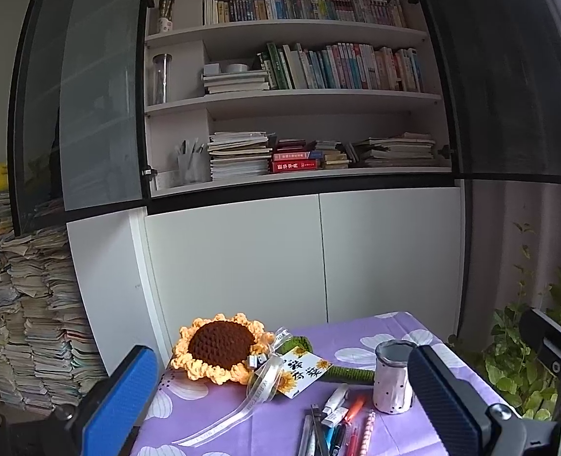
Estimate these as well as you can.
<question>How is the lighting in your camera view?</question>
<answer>The lighting is soft and somewhat dim, but the main objects are still clear.</answer>
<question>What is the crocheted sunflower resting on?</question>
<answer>A purple tablecloth</answer>
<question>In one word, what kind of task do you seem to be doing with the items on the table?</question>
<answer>Tidying</answer>
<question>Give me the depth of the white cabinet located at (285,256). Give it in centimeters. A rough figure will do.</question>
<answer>87</answer>
